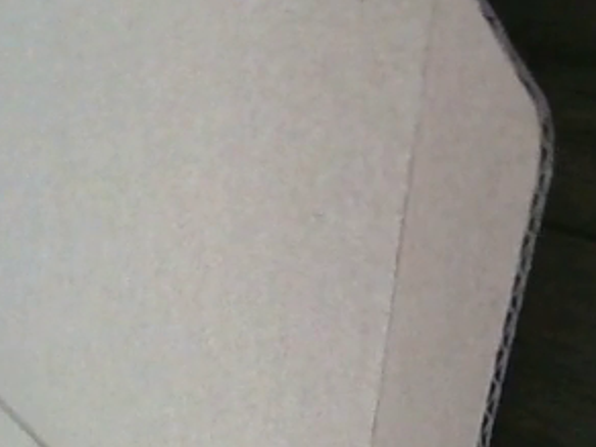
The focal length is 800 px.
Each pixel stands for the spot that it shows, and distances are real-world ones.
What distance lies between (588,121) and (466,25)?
0.020 metres

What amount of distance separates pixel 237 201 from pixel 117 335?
54mm

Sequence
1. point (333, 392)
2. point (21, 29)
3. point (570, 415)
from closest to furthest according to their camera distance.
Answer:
point (570, 415) < point (333, 392) < point (21, 29)

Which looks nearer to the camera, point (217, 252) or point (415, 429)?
point (415, 429)

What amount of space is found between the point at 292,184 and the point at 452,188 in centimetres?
3.3

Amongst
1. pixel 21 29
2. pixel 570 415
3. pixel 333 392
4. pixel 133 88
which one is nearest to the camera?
pixel 570 415

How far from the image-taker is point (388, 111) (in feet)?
0.381

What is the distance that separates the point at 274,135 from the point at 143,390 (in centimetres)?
7.1

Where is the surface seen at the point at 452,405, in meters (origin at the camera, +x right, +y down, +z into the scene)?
(0.022, 0.026, 0.111)

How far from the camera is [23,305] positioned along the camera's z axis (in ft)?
0.687

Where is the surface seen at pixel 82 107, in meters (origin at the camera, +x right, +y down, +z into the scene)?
(-0.043, -0.023, 0.176)

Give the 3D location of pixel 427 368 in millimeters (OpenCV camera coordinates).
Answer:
(19, 21, 114)

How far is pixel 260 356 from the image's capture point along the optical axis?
145mm

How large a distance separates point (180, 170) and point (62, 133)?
42mm

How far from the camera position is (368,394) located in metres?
0.125

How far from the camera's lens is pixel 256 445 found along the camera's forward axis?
0.150 metres

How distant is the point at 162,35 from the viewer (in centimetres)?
15.3

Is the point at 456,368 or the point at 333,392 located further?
the point at 333,392

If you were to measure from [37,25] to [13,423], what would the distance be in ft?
0.350

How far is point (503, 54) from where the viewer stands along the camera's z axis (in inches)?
3.95

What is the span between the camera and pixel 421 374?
11.5 cm

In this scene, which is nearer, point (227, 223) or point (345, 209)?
point (345, 209)

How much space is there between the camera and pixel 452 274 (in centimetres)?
10.9
